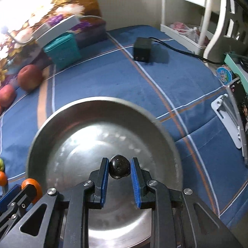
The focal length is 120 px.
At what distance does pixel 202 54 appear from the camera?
27.9 cm

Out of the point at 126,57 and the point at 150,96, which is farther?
the point at 126,57

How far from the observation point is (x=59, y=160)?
168 mm

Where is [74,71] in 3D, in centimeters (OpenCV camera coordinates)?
(-11.7, -12.8, 24.6)

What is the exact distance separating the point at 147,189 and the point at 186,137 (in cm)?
12.7

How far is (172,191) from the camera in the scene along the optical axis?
0.069m

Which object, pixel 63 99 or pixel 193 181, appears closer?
pixel 193 181

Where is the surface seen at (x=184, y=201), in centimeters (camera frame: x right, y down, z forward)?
(3.8, 4.7, 5.4)

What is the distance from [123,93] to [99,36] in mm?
251

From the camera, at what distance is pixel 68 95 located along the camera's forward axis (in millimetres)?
214

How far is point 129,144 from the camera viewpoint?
170mm

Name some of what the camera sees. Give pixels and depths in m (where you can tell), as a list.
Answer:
- stand [227, 122]
- dark avocado [120, 169]: 0.111 m
- bowl [73, 112]: 0.174 m

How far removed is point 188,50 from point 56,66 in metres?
0.395

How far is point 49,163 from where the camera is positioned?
163mm

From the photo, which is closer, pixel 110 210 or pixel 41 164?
pixel 110 210

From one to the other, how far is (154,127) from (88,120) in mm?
103

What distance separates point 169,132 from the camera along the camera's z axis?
0.169 m

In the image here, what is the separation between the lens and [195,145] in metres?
0.159
